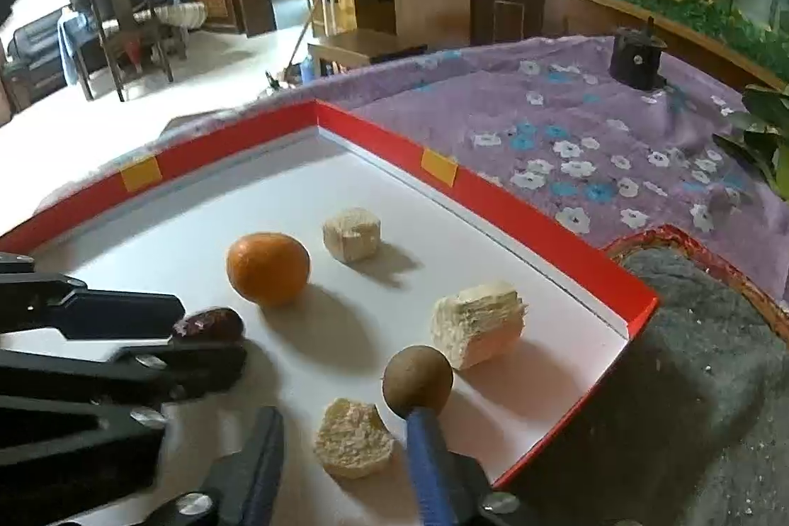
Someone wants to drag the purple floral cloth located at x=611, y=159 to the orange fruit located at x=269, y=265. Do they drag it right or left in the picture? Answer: Left
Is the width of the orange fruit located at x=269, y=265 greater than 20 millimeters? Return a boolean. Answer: True
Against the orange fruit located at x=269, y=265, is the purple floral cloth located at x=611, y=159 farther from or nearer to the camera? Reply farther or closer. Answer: Farther
